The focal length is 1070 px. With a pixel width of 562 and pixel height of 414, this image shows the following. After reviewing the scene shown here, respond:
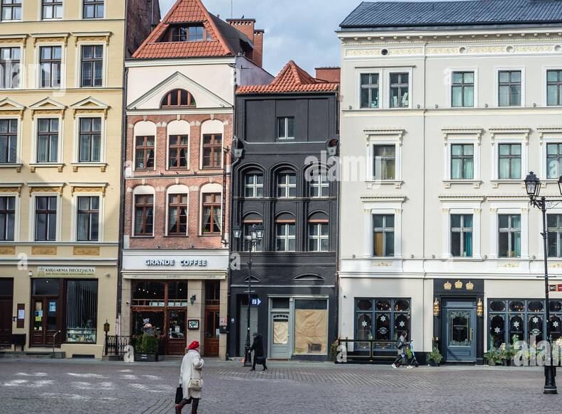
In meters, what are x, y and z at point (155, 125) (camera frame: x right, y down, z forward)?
(-6.23, -4.05, 53.28)

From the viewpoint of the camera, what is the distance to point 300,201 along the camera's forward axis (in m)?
50.5

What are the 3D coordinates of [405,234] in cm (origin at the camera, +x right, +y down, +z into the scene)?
(579, 129, 4928)

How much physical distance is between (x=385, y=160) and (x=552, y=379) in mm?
21998

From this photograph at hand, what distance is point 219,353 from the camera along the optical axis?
50.6 m

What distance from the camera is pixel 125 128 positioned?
176 ft

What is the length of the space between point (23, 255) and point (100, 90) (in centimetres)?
905

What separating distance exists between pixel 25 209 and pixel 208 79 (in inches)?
446

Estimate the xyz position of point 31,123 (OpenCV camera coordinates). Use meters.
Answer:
(-12.60, -4.24, 54.71)

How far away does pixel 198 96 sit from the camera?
5268 centimetres

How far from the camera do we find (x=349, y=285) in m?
49.5

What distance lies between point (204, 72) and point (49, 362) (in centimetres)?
1580

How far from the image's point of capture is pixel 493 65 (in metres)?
49.2

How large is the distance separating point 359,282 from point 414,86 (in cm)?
951

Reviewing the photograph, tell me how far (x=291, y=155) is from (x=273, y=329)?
8306 mm

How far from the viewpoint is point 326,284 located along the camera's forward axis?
164ft

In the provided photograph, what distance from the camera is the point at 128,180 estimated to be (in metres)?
53.2

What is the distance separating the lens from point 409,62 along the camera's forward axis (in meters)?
50.0
